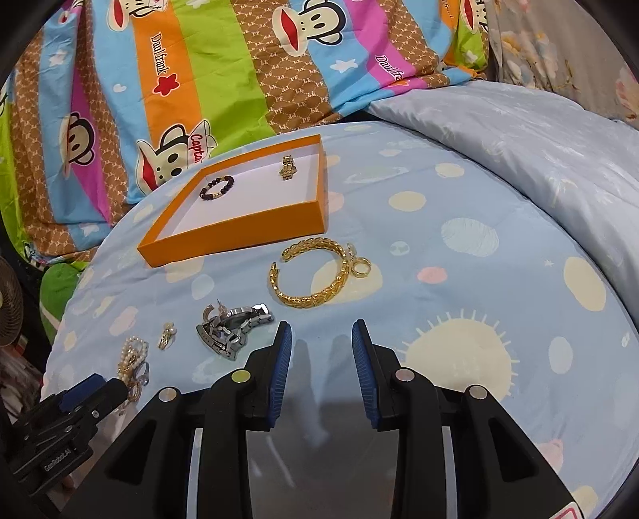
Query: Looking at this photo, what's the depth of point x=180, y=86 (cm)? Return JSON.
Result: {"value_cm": 39.9}
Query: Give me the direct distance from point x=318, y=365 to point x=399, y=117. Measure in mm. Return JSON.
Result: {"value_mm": 421}
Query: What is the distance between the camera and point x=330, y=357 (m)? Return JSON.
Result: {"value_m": 0.135}
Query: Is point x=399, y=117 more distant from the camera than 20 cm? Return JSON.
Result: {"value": true}
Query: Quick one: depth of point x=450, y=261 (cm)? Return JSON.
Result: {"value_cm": 15.9}
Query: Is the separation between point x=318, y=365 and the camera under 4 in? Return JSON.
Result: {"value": false}
